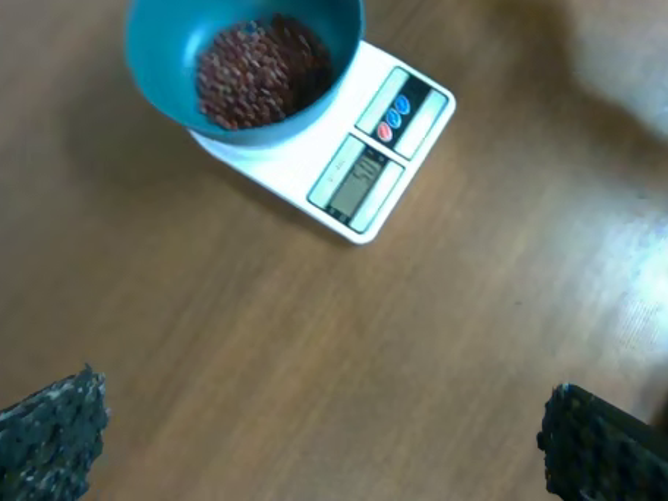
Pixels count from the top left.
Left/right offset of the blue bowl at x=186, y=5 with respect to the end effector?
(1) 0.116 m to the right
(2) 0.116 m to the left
2
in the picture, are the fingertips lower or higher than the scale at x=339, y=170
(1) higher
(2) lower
2
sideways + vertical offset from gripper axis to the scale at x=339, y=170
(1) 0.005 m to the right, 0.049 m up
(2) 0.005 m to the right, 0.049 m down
2
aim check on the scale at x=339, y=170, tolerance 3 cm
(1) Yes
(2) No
2
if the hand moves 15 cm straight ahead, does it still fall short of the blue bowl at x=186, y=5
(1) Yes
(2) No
1
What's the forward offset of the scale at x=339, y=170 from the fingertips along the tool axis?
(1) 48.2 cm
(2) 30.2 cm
2
